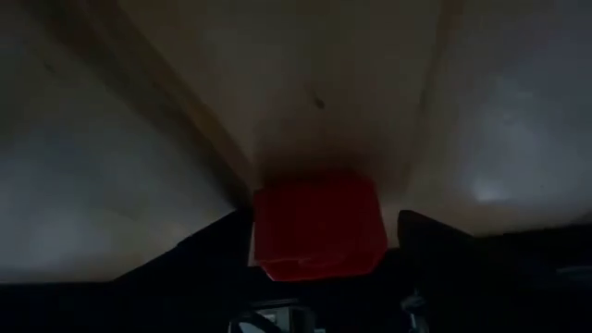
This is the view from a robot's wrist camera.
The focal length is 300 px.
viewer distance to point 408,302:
6.6 inches.
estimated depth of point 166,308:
2.0 inches.
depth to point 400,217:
4.0 inches.
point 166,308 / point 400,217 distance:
3.1 inches.
